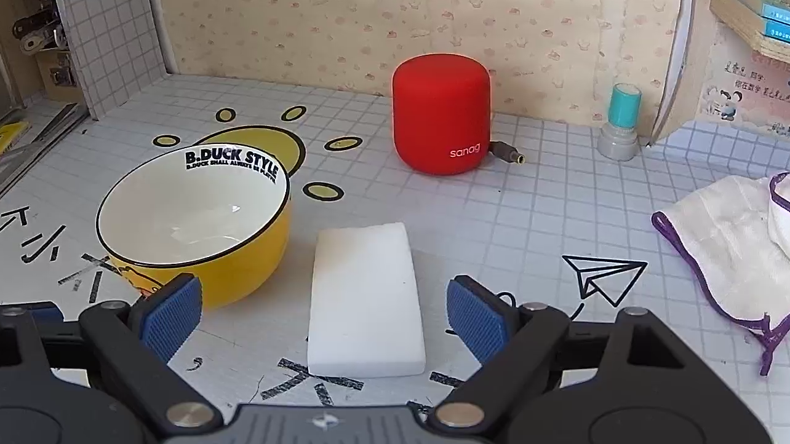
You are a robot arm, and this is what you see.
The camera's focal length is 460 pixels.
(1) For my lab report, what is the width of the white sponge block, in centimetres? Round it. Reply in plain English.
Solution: Something like 6 centimeters.
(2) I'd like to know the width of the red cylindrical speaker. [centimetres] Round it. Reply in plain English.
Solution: Somewhere near 8 centimeters.
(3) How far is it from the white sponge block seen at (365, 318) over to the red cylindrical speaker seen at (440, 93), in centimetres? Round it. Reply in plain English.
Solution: Close to 17 centimeters.
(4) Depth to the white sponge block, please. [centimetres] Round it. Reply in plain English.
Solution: It's about 23 centimeters away.
